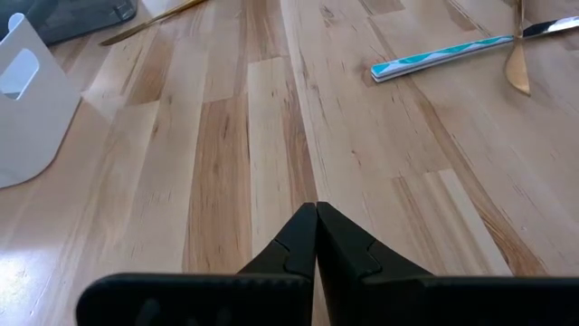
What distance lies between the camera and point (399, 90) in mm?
235

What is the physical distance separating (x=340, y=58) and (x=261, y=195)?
0.158 meters

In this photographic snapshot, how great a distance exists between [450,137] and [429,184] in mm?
43

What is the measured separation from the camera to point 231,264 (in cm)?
17.0

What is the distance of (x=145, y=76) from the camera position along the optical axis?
0.315 metres

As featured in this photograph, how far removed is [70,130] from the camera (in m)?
0.276

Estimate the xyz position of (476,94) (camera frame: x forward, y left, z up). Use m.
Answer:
(0.218, -0.139, 0.054)

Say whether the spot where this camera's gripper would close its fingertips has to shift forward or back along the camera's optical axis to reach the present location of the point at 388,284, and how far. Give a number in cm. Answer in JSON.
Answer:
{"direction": "back", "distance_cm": 6.2}

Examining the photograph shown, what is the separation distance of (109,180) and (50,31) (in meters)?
0.315

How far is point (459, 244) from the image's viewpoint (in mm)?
155

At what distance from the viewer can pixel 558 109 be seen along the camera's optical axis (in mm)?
198

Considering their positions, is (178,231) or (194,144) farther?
(194,144)

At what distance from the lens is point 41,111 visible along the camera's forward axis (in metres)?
0.247

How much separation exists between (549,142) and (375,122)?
0.108 metres

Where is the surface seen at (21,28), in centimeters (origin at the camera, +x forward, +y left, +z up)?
(24.4, 22.7, 11.6)

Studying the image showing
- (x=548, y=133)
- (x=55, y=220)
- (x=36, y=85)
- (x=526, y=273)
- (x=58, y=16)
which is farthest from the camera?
(x=58, y=16)

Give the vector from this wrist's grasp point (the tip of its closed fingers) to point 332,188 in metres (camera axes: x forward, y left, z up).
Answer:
(0.080, -0.016, 0.005)

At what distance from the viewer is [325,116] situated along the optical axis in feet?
0.758

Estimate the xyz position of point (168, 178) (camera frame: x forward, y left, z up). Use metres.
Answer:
(0.219, 0.092, -0.009)

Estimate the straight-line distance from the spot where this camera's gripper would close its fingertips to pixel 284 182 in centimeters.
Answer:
9.1

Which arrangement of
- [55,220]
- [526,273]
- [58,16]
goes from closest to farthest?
[526,273]
[55,220]
[58,16]

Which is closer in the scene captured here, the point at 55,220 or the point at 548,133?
the point at 548,133

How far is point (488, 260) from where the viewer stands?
148 mm

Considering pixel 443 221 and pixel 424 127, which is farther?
pixel 424 127

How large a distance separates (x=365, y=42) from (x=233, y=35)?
15.0cm

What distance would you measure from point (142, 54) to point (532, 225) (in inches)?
15.59

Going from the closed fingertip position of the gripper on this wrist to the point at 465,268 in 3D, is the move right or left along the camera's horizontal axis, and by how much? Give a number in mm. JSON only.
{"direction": "right", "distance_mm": 78}
